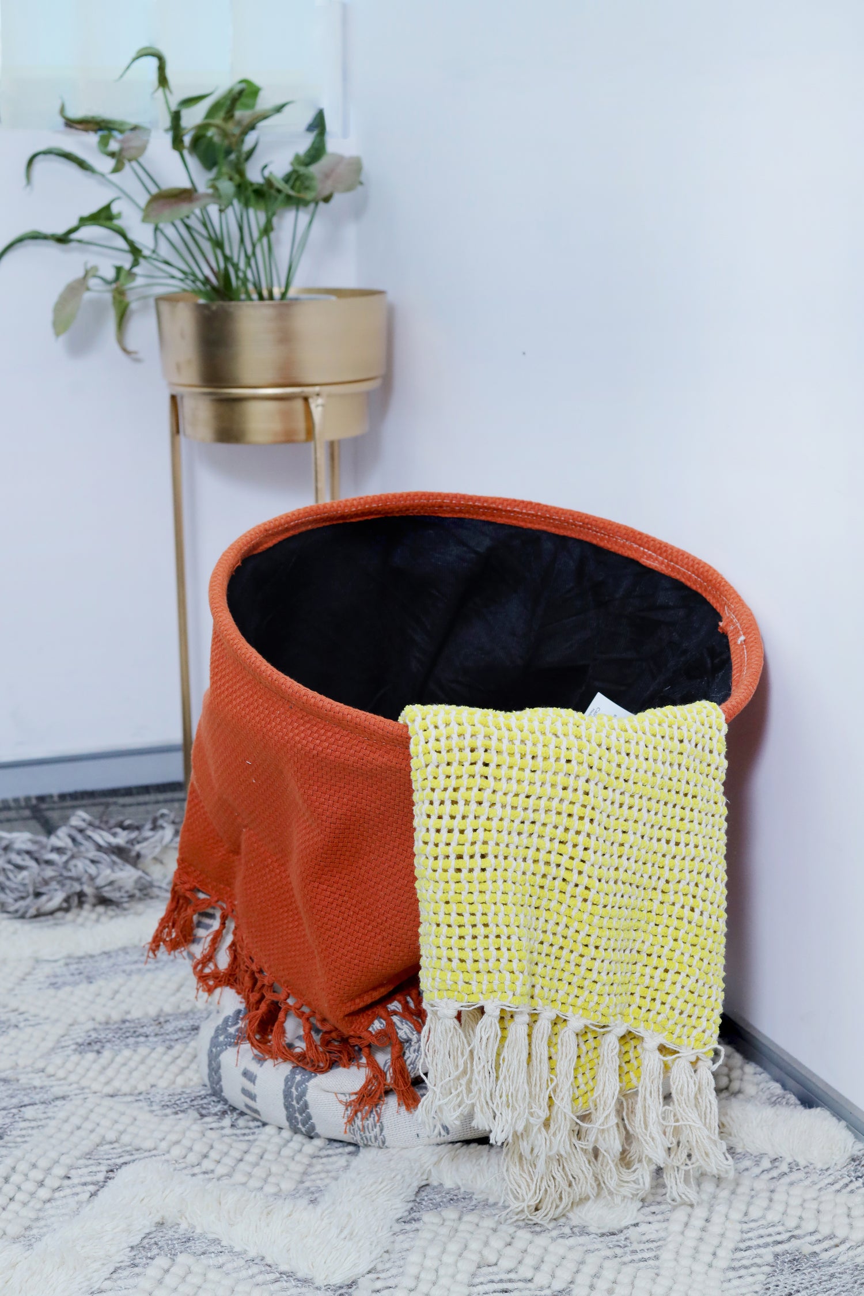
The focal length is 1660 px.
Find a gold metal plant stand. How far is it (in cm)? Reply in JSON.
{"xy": [266, 393], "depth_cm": 183.0}
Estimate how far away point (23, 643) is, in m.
2.101
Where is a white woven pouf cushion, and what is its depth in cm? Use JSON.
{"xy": [307, 1086], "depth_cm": 137.7}
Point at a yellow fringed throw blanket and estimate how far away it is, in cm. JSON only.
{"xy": [573, 940], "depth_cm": 123.8}
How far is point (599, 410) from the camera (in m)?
1.587
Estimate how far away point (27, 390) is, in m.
2.019
